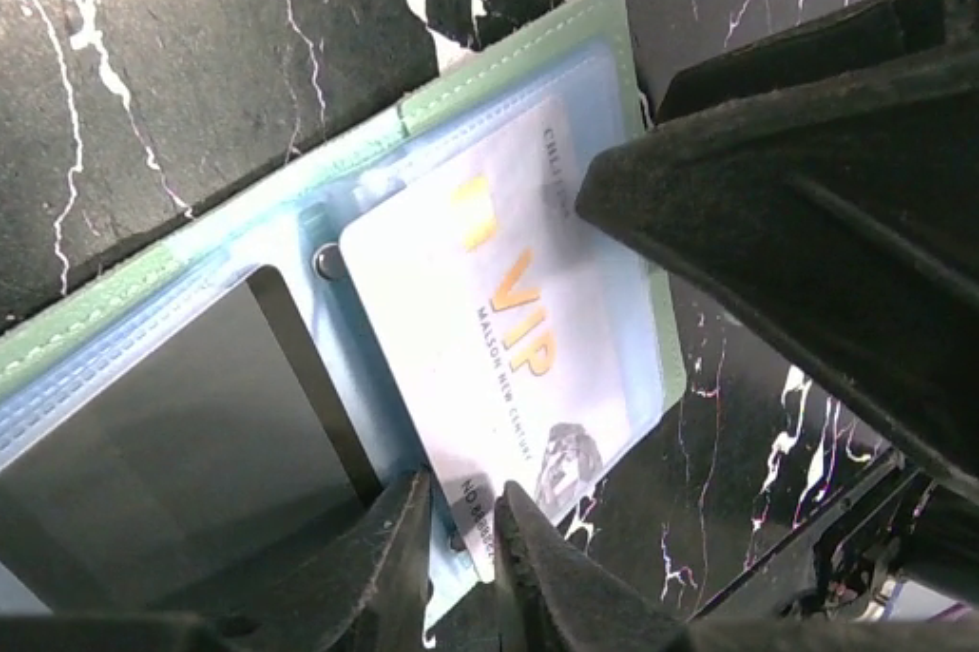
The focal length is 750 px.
Prompt: Is the white VIP credit card seen at <474, 272> left or right of the gripper, and by how much?
Response: 0.3 centimeters to the right

Prompt: What depth does the camera see the white VIP credit card seen at <474, 272> at?
Response: around 13.6 centimeters

